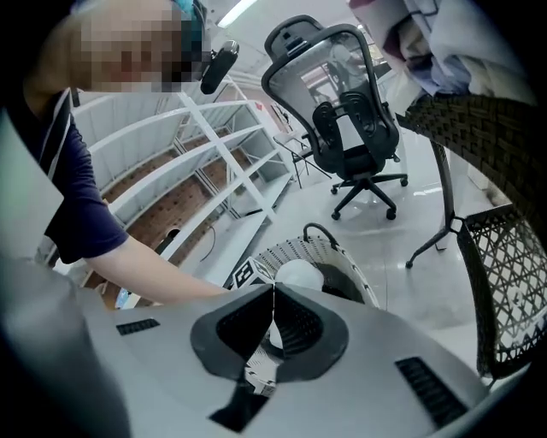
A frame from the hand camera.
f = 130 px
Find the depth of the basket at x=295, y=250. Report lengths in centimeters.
42.8 centimeters
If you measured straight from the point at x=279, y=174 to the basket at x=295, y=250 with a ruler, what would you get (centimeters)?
187.5 centimeters
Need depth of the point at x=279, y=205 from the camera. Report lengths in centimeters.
165.2 centimeters
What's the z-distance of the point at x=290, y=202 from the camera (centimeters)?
157.0 centimeters
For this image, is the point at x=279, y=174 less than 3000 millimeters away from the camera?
yes
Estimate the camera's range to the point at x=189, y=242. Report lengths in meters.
1.268 meters
